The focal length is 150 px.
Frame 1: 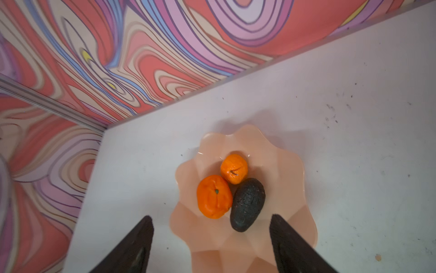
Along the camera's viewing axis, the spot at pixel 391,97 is 264 mm out.
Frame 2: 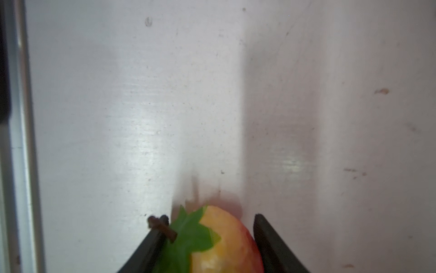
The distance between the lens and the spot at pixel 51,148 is 97 mm.
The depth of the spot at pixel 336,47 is 104 mm.
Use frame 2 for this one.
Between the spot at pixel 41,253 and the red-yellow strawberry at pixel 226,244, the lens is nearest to the red-yellow strawberry at pixel 226,244.
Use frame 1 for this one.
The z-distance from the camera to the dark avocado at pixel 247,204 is 255 mm.
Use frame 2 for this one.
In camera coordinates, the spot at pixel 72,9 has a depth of 94 mm.
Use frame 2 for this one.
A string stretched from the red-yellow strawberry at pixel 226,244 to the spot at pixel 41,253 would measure 128 mm.
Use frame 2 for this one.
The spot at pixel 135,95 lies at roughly 99 mm from the camera.
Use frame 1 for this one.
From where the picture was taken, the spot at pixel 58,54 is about 444 mm away.
